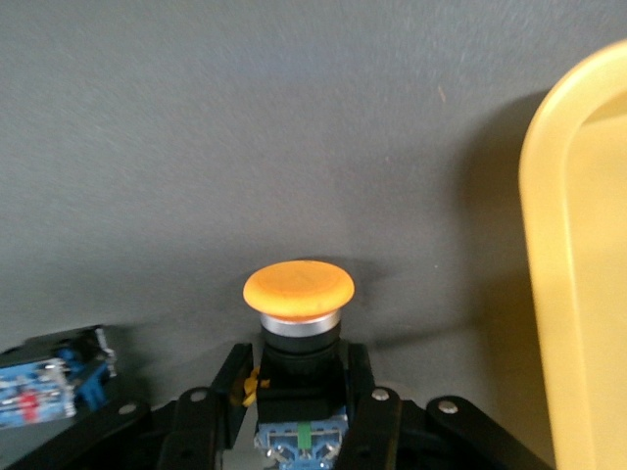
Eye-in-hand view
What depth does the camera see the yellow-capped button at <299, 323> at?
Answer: Somewhere near 133 millimetres.
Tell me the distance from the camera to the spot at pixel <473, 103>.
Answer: About 145 millimetres from the camera.
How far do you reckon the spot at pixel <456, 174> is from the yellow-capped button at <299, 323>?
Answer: I get 85 millimetres.
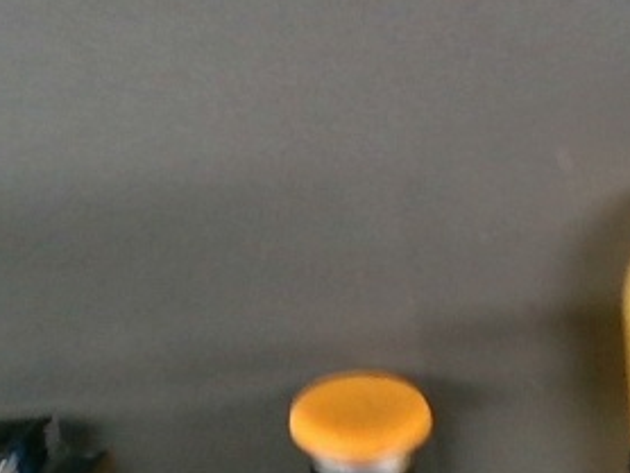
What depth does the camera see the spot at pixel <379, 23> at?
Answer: Somewhere near 235 millimetres.
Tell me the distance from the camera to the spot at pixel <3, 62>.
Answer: About 249 millimetres from the camera.
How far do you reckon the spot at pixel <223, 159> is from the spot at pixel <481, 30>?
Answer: I get 80 millimetres.
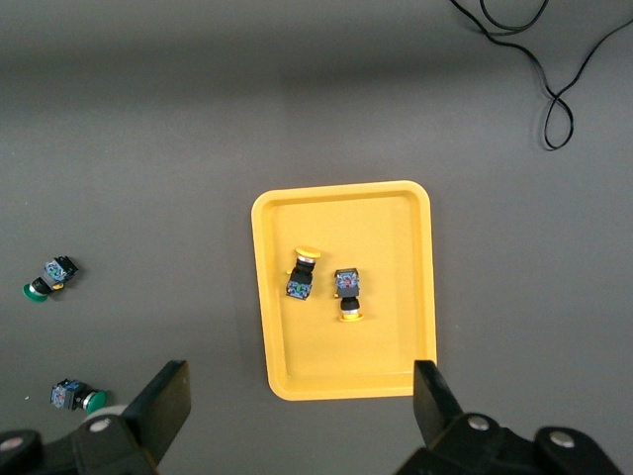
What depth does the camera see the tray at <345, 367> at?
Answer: Somewhere near 627 millimetres.
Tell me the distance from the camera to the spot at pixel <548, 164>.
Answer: About 569 millimetres from the camera.
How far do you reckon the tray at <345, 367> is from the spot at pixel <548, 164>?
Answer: I get 444 millimetres.
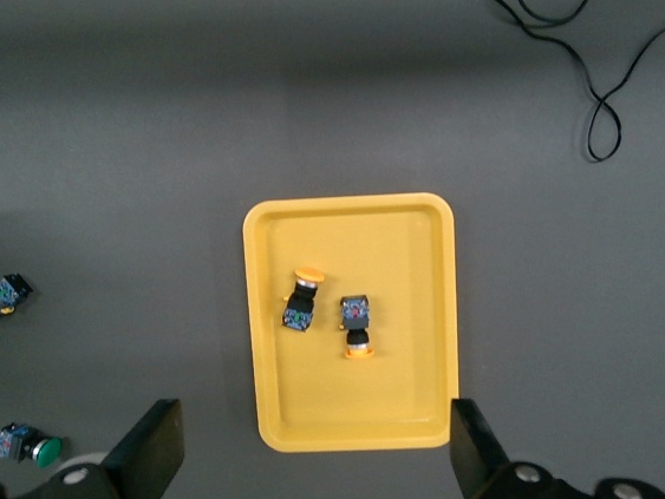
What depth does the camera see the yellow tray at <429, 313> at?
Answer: Somewhere near 606 millimetres.
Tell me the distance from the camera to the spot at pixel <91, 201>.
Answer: About 624 millimetres from the camera.
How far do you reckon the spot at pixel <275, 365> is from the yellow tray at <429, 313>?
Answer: I get 219 millimetres.
